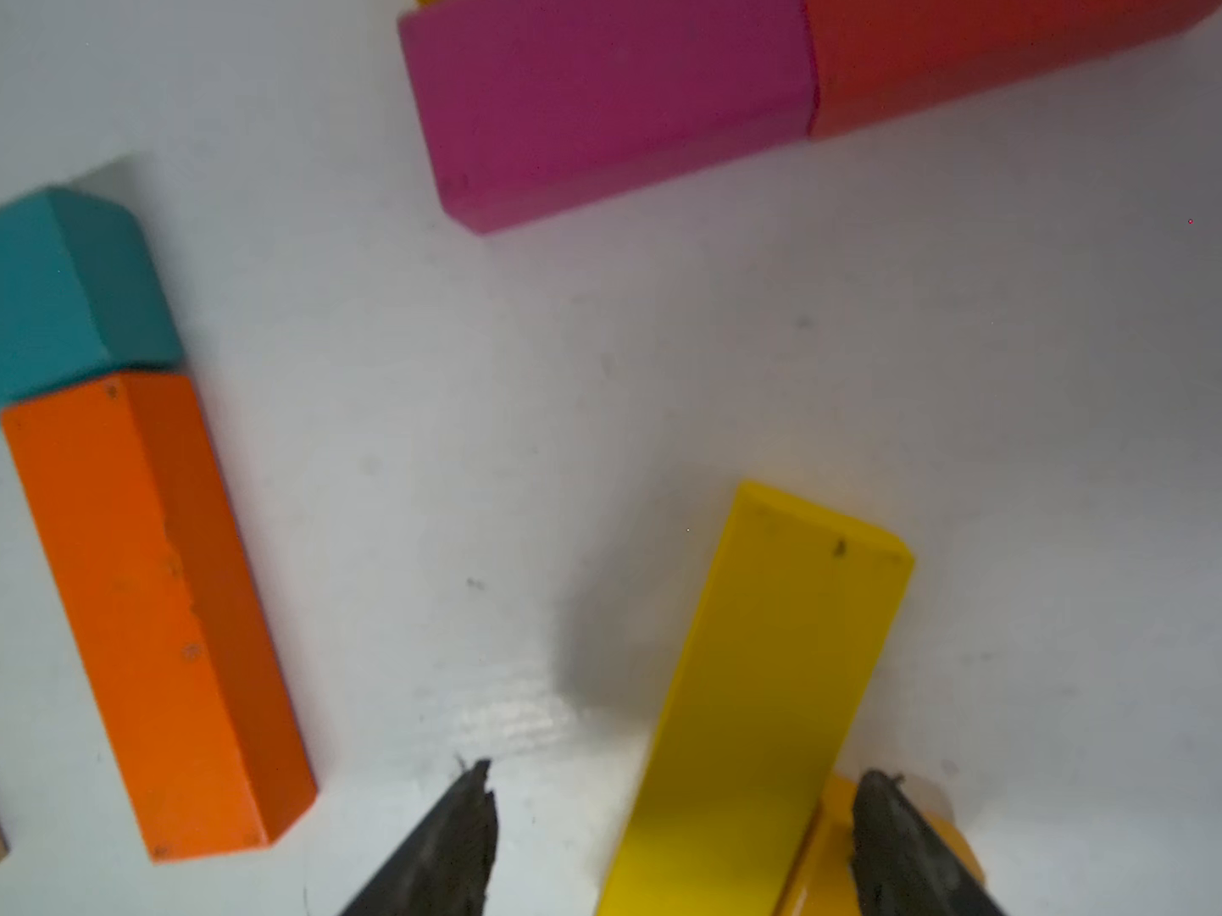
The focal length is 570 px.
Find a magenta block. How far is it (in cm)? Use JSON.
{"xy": [590, 84], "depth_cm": 8.6}
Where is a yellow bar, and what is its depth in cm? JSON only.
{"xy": [810, 574], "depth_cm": 9.2}
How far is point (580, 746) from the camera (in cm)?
11.8
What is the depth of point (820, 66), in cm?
8.2
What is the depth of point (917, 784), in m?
0.11
